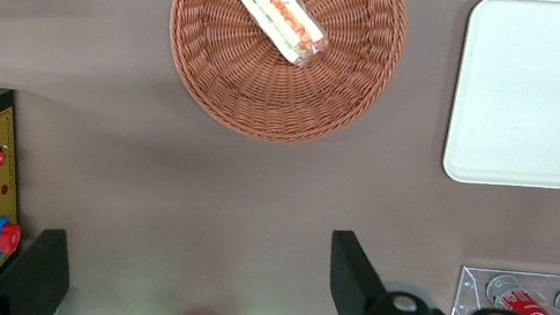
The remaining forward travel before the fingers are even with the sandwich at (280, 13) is 364 mm.
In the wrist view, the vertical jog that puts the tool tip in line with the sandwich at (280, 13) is 85 mm up.
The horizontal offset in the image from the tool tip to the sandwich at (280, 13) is 64 mm to the right.
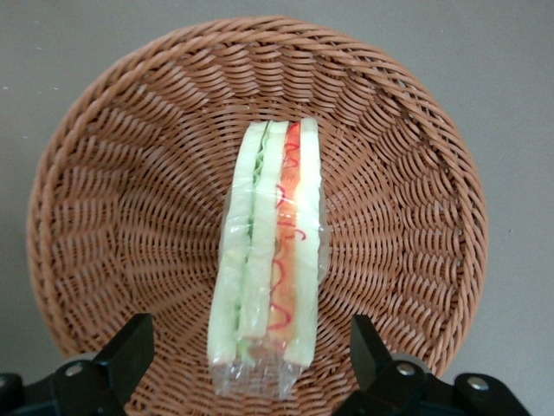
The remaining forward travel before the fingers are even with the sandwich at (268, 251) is 5 mm.
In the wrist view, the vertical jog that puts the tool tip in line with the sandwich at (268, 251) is 33 mm up.
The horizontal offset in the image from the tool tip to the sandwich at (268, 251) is 7 mm to the right.
